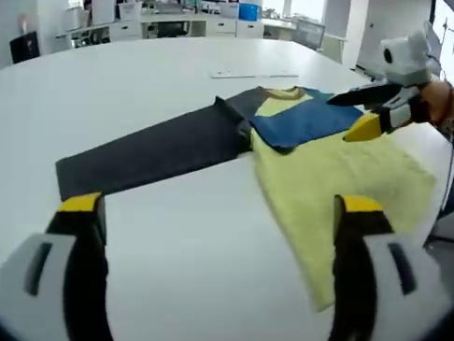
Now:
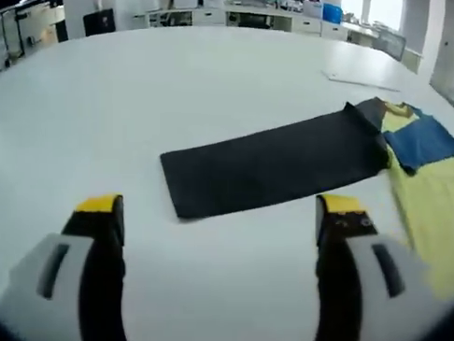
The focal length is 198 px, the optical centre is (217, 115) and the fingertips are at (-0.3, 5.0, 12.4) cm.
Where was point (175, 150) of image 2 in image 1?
[66, 157]
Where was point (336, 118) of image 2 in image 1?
[204, 112]
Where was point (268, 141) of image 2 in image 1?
[136, 141]
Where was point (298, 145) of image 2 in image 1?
[159, 141]
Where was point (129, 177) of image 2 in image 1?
[44, 187]
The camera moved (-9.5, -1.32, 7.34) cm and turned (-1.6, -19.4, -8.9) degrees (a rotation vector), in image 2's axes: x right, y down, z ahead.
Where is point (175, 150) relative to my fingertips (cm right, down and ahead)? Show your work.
Same point in image 1: (66, 157)
Lens distortion: too large to triangulate
Depth ≈ 22.7 cm
Right of the camera ≈ -5.0 cm
Down from the camera ≈ 4.1 cm
Offset = (right, down, depth) - fingertips = (-5.0, 4.1, 22.7) - (-0.3, 5.0, 12.4) = (-4.7, -0.9, 10.3) cm
If I closed now, would that point be between the fingertips? no
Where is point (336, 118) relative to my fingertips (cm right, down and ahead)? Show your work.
Same point in image 1: (204, 112)
Lens distortion: too large to triangulate
Depth ≈ 28.4 cm
Right of the camera ≈ 19.7 cm
Down from the camera ≈ 0.4 cm
Offset = (right, down, depth) - fingertips = (19.7, 0.4, 28.4) - (-0.3, 5.0, 12.4) = (20.0, -4.6, 16.0) cm
If I closed now, would that point be between the fingertips? no
